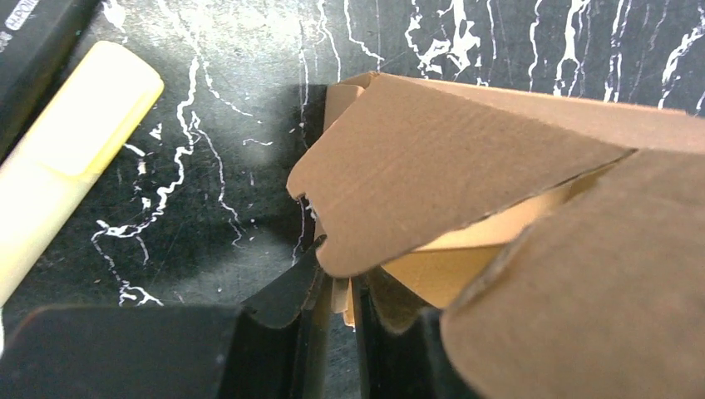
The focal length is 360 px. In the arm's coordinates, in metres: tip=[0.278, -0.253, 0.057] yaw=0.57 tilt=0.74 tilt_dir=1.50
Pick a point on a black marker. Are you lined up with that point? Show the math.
Black marker: pixel (33, 33)
Where the gripper would land if lowered straight down: (302, 216)
Gap right in the image ≈ -0.089 m
Gap up in the image ≈ 0.077 m
Image right, in the arm's axes = (cos(yaw), sin(yaw)) = (cos(0.57), sin(0.57)) = (0.842, 0.540)
Image up, in the arm's axes = (-sin(yaw), cos(yaw)) = (-0.540, 0.842)
Move = gap right × image right + gap up × image up = -0.089 × (0.842, 0.540) + 0.077 × (-0.540, 0.842) = (-0.117, 0.017) m
Target = tip + move = (0.278, -0.253) + (-0.117, 0.017) = (0.161, -0.236) m
Length of the move = √((-0.117)² + 0.017²) = 0.118 m
Lined up (within 0.02 m)? 0.118 ≥ 0.02, so no
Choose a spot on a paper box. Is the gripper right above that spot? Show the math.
Paper box: pixel (449, 158)
Where the gripper would land if lowered straight down: (302, 216)
Gap right in the image ≈ 0.004 m
Gap up in the image ≈ 0.045 m
Image right, in the arm's axes = (cos(yaw), sin(yaw)) = (cos(0.57), sin(0.57)) = (0.842, 0.540)
Image up, in the arm's axes = (-sin(yaw), cos(yaw)) = (-0.540, 0.842)
Move = gap right × image right + gap up × image up = 0.004 × (0.842, 0.540) + 0.045 × (-0.540, 0.842) = (-0.021, 0.040) m
Target = tip + move = (0.278, -0.253) + (-0.021, 0.040) = (0.257, -0.213) m
Length of the move = √((-0.021)² + 0.040²) = 0.045 m
Lined up (within 0.02 m)? 0.045 ≥ 0.02, so no
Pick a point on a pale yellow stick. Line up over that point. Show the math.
Pale yellow stick: pixel (66, 158)
Where the gripper would land if lowered straight down: (302, 216)
Gap right in the image ≈ -0.088 m
Gap up in the image ≈ 0.040 m
Image right, in the arm's axes = (cos(yaw), sin(yaw)) = (cos(0.57), sin(0.57)) = (0.842, 0.540)
Image up, in the arm's axes = (-sin(yaw), cos(yaw)) = (-0.540, 0.842)
Move = gap right × image right + gap up × image up = -0.088 × (0.842, 0.540) + 0.040 × (-0.540, 0.842) = (-0.096, -0.014) m
Target = tip + move = (0.278, -0.253) + (-0.096, -0.014) = (0.182, -0.267) m
Length of the move = √((-0.096)² + (-0.014)²) = 0.097 m
Lined up to begin with (within 0.02 m)? 0.097 ≥ 0.02, so no
